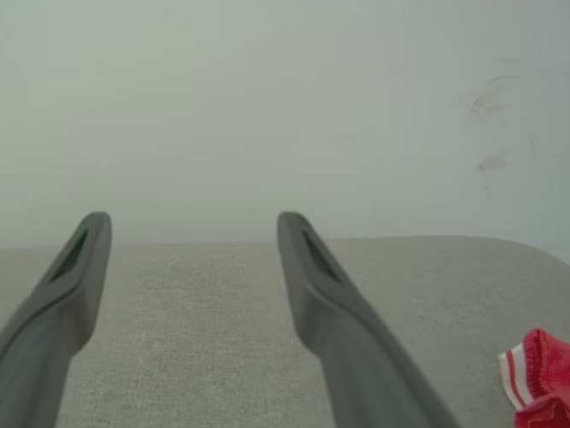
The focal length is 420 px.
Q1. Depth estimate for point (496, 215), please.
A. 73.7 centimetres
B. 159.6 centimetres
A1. A

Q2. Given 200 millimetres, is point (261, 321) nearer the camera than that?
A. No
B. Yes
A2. A

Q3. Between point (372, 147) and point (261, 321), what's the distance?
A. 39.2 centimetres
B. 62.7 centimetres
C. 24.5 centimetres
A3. A

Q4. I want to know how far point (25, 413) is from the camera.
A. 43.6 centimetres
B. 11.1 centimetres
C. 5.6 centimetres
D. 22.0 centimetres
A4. C

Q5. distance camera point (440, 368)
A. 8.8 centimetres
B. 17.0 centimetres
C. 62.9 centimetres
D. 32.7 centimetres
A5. D

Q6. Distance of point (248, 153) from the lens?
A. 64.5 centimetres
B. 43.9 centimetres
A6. A

